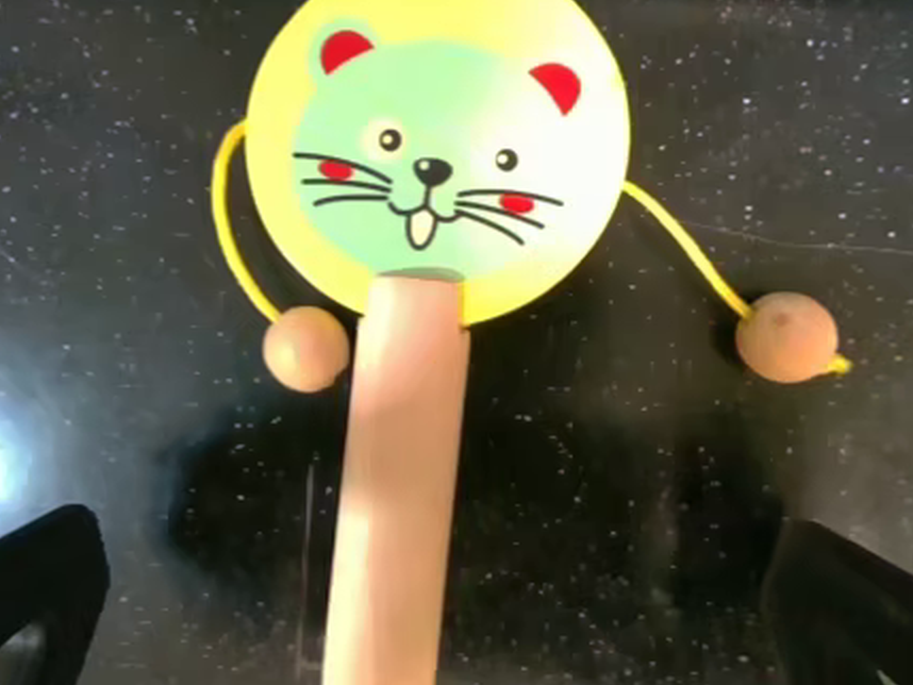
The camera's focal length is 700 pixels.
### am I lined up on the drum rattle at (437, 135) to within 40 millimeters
No

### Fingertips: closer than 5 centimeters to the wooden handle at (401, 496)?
Yes

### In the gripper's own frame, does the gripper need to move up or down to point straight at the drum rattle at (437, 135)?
Up

